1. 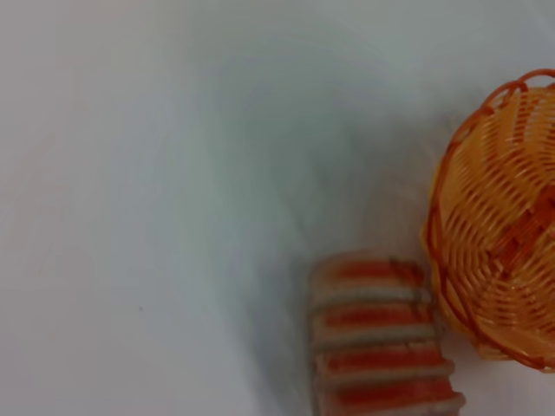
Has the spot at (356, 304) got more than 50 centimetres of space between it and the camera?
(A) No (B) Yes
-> A
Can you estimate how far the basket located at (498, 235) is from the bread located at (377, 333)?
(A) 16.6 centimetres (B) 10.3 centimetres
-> B
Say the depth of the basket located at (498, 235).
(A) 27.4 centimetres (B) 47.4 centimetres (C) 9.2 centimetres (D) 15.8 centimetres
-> A
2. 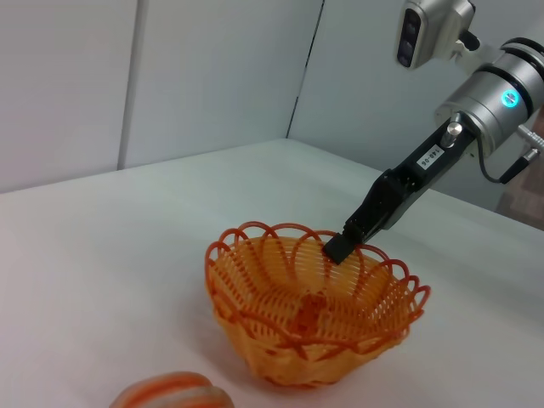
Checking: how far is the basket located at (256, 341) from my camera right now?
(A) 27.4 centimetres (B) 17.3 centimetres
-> A
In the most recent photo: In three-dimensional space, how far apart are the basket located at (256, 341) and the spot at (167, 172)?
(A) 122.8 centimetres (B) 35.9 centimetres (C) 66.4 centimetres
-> B
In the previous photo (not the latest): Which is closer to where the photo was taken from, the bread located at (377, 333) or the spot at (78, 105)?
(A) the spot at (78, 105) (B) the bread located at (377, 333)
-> B
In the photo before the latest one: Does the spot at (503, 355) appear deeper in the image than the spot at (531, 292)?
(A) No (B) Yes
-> A
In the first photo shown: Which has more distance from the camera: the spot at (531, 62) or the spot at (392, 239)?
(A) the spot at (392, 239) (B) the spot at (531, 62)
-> B
